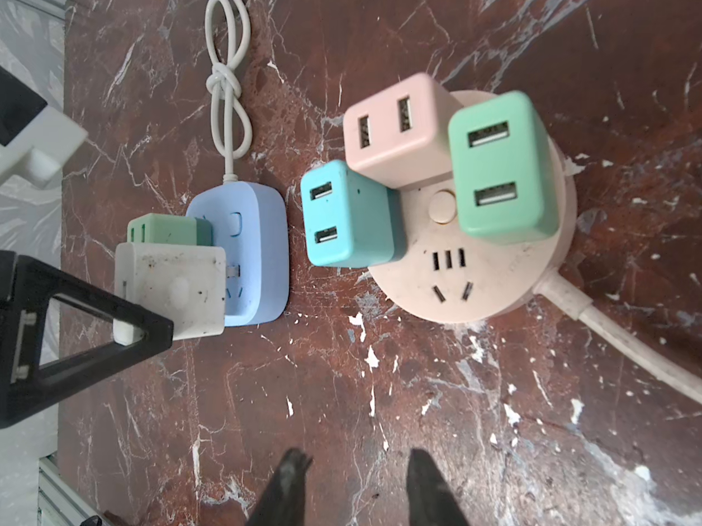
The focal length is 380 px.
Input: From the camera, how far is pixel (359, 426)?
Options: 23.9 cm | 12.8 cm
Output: 23.9 cm
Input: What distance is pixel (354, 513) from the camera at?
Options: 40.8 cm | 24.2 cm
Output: 24.2 cm
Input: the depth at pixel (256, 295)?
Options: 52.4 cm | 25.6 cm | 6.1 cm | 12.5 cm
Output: 25.6 cm
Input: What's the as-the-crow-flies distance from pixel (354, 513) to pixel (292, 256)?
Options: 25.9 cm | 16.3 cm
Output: 16.3 cm
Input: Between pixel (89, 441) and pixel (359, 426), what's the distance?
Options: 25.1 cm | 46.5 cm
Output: 46.5 cm
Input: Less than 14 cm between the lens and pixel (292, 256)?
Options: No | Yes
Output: No
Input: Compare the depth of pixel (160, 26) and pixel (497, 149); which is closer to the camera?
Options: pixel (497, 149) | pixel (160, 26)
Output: pixel (497, 149)
